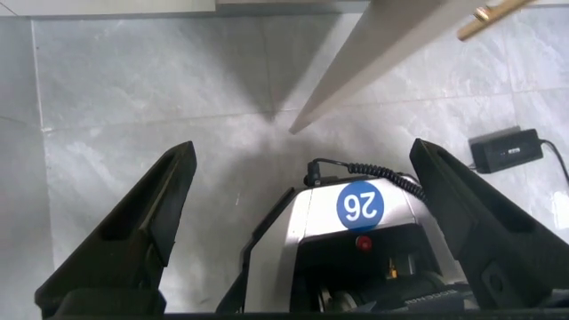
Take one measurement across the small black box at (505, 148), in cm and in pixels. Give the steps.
Physical size ≈ 21.9 cm
Edges: (472, 158), (541, 139)
Size in the image = √((541 - 472)² + (158 - 139)²) = 72 px
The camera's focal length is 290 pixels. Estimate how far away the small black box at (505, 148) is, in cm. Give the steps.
Depth = focal length × physical size / size in the image = 290 × 21.9 / 72 = 88.2 cm
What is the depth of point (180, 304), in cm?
73.0
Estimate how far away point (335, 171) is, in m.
0.787
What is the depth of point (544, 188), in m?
0.909
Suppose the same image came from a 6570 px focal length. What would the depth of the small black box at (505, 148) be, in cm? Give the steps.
Depth = focal length × physical size / size in the image = 6570 × 21.9 / 72 = 1998.4 cm
